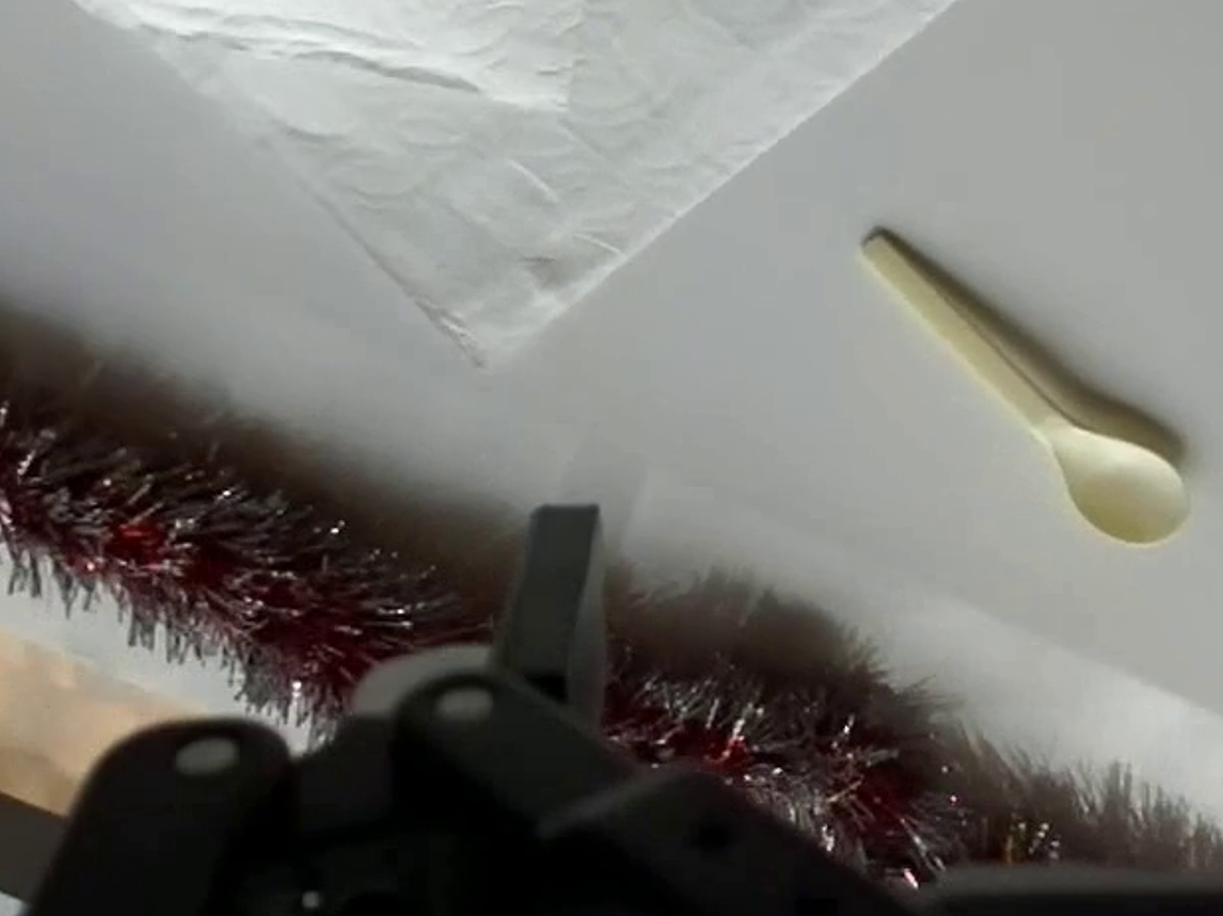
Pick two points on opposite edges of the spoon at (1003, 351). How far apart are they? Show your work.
Physical size ≈ 14.5 cm
Opposite edges: (882, 231), (1178, 526)
Size in pixels = √((1178 - 882)² + (526 - 231)²) = 418 px
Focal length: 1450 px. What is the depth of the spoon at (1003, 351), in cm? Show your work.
Distance = focal length · physical size / size in pixels = 1450 · 14.5 / 418 = 50.3 cm
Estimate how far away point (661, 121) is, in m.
0.455
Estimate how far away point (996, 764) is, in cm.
58.3
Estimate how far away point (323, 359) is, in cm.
53.1
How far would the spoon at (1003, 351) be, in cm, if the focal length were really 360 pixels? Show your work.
Distance = focal length · physical size / size in pixels = 360 · 14.5 / 418 = 12.5 cm
